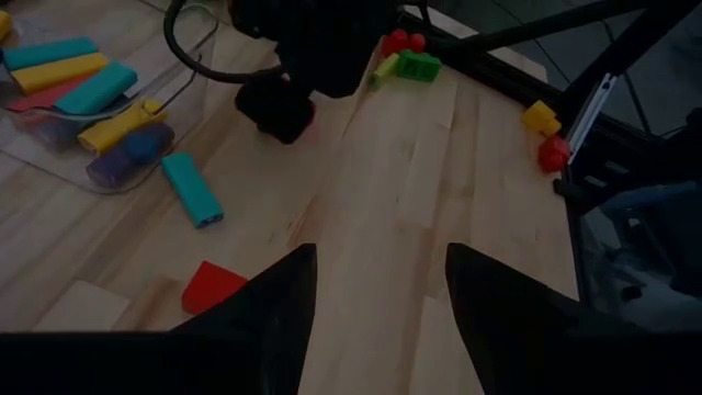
If the photo is trimmed a little at a time from the bottom, which of the blue block at pixel (101, 89) or the red block at pixel (215, 283) gets cut off first?
The red block
If a vertical crop line were drawn between the red block at pixel (215, 283) and the blue block at pixel (101, 89), which side, right or left, should you keep to retain the blue block at pixel (101, 89)?
Left
If a robot used the red block at pixel (215, 283)'s position as its estimate of where the blue block at pixel (101, 89) is, which way would that estimate be off in the image, left or right?
Right
